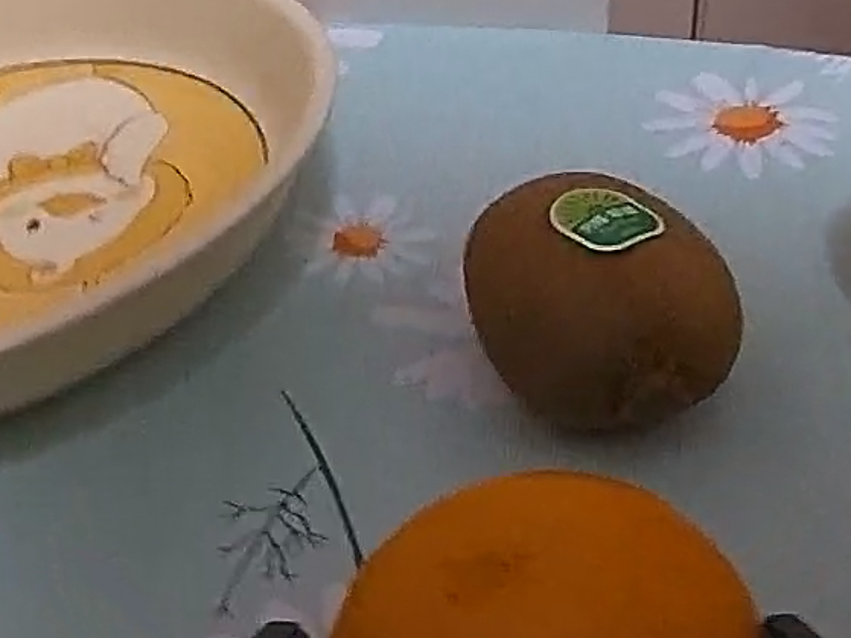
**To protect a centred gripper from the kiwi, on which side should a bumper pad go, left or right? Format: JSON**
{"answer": "right"}

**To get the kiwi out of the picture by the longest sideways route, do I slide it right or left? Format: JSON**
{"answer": "left"}

